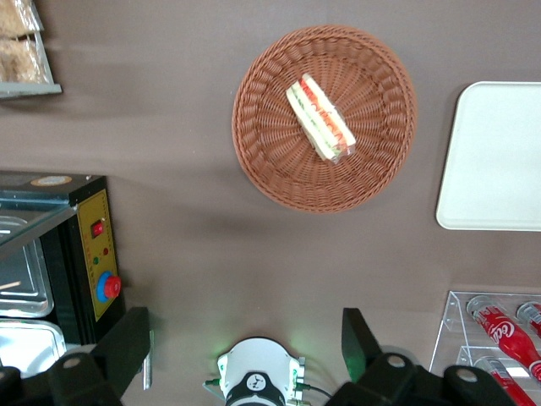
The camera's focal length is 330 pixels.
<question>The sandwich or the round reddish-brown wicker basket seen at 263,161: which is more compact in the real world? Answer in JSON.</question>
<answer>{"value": "sandwich"}</answer>
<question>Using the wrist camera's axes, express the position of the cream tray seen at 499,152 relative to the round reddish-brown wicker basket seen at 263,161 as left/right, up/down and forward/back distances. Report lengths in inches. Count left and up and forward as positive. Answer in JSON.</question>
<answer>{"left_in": -17, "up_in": 1, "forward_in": 0}</answer>
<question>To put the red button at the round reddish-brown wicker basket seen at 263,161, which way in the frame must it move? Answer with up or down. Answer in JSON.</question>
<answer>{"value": "up"}</answer>
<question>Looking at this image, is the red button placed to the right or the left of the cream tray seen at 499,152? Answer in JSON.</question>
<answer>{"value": "left"}</answer>
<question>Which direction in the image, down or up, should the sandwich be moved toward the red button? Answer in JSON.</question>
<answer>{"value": "down"}</answer>
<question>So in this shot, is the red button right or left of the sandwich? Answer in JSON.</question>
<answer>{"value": "left"}</answer>
